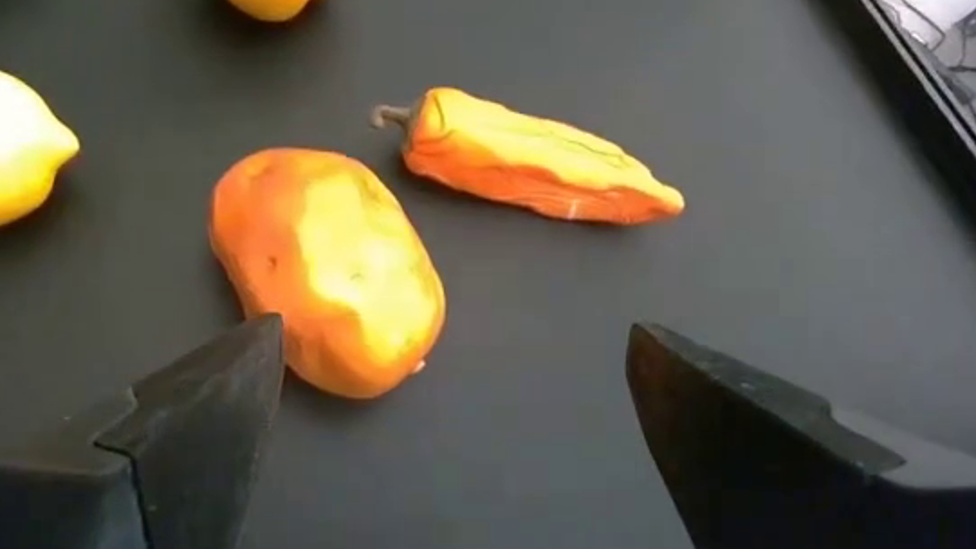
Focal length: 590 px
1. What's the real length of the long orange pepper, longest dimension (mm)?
139
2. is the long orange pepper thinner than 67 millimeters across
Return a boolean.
True
